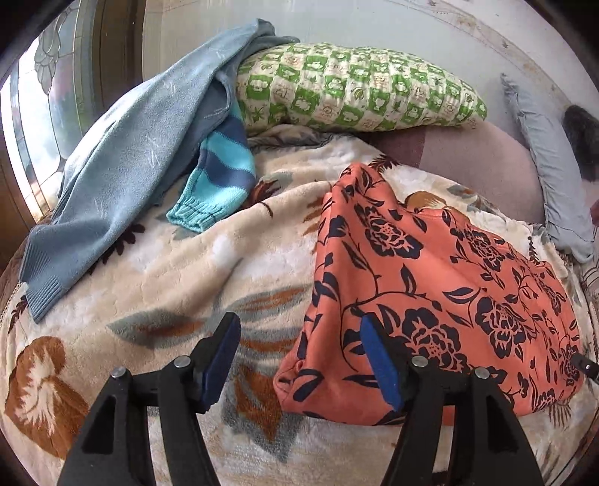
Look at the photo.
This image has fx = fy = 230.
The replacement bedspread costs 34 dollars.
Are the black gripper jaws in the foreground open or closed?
Open
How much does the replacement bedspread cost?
34 dollars
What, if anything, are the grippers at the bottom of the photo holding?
Nothing
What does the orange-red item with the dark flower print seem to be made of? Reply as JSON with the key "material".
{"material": "fabric"}
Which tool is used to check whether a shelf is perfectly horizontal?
A spirit level
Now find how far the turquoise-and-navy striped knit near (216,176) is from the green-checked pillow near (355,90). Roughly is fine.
26cm.
